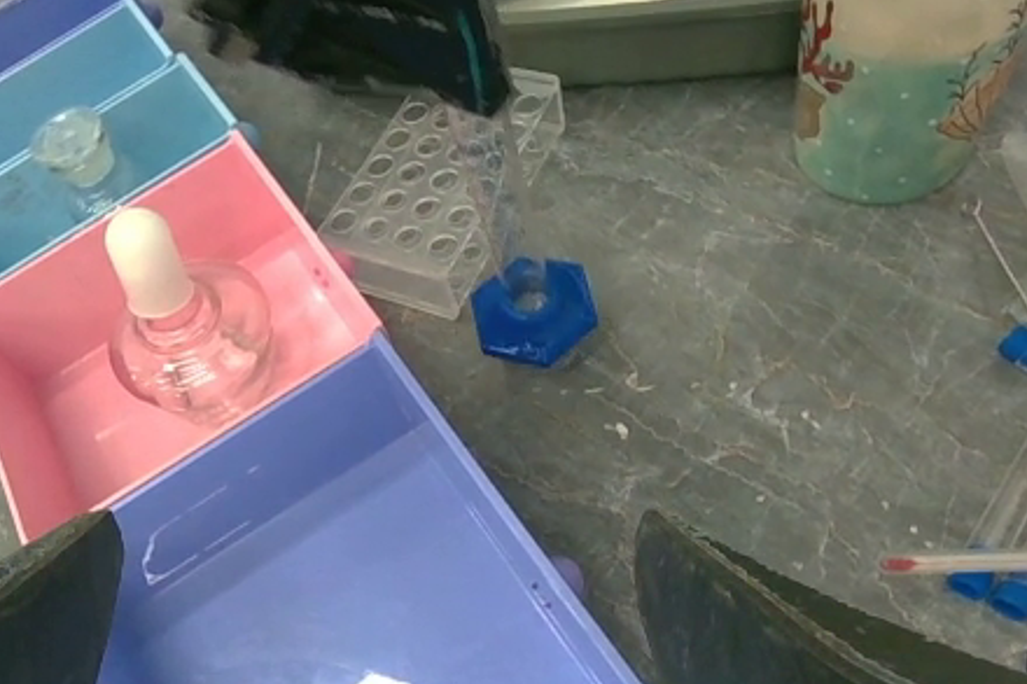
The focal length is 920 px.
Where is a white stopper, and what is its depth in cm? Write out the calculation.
Location: (141, 246)
Opposite edges: (125, 211), (168, 314)
Span in the image = √((168 − 125)² + (314 − 211)²) = 112 px
Physical span ≈ 4.6 cm
Distance from the camera = focal length × physical span ÷ span in the image = 920 × 4.6 ÷ 112 = 37.8 cm
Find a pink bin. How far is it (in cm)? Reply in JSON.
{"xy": [73, 440], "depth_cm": 46.8}
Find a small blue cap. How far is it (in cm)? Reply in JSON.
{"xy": [1023, 346], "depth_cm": 35.8}
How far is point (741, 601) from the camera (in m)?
0.11
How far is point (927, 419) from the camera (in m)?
0.36
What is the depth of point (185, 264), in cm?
41.9
